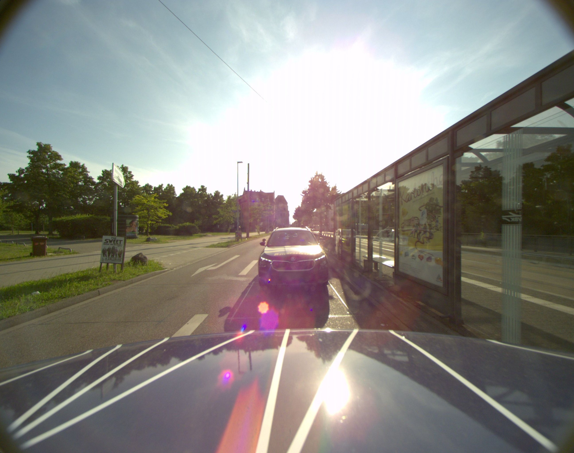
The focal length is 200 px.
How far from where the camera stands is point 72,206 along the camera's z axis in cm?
3465

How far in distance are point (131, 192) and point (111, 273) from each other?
1664 inches

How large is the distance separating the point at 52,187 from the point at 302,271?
48.0 meters

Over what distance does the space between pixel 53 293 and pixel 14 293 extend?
0.61 meters

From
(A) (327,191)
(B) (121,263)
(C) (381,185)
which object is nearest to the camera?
(C) (381,185)

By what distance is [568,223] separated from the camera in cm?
1879

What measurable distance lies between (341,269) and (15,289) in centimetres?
915

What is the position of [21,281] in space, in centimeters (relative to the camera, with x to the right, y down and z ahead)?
(-778, 154, 589)

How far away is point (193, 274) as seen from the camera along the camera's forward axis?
7523 mm

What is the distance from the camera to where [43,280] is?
19.7ft

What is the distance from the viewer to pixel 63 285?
5481mm

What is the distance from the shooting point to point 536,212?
73.7 ft

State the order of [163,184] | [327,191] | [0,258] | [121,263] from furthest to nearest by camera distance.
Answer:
[163,184] → [327,191] → [0,258] → [121,263]

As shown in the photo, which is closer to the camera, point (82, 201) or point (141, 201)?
point (141, 201)

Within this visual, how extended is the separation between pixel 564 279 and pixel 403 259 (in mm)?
7960

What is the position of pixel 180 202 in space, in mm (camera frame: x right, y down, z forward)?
(-26938, -6705, 50520)

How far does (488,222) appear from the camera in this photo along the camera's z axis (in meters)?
22.0

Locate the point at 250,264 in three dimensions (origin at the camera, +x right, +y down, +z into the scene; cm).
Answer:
(-172, 162, 918)

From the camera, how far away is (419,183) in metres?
3.22

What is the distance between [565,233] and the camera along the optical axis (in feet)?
60.8

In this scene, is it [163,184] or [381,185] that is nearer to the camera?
[381,185]

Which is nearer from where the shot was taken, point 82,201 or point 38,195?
point 38,195

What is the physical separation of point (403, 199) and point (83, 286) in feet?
26.8
